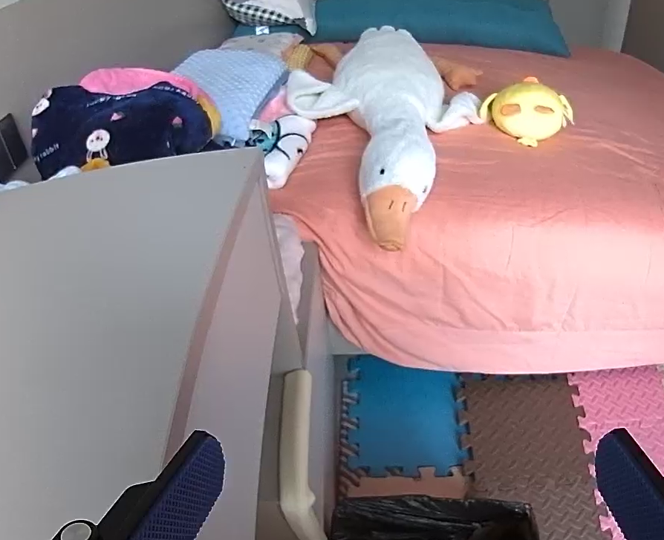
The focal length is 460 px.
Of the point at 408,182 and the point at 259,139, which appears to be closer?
the point at 408,182

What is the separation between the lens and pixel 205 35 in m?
1.463

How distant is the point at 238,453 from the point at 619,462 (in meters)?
0.269

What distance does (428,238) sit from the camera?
0.800m

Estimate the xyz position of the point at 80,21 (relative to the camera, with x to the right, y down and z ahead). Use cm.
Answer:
(-54.5, -52.1, 75.0)

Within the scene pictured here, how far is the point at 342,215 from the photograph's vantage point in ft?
2.647

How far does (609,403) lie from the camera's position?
0.937 meters

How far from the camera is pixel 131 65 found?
995 millimetres

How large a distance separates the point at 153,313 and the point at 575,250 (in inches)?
30.50

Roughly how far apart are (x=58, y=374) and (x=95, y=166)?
1.347 feet

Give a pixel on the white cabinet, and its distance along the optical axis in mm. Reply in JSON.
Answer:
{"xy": [62, 321], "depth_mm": 263}

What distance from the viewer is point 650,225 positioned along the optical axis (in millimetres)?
766

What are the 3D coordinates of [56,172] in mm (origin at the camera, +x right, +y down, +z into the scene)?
(-425, -156, 600)

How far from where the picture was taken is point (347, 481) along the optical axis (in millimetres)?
904

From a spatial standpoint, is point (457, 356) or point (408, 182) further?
point (457, 356)

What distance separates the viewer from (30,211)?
385 millimetres

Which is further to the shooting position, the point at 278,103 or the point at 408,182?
the point at 278,103

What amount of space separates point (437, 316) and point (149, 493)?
855mm
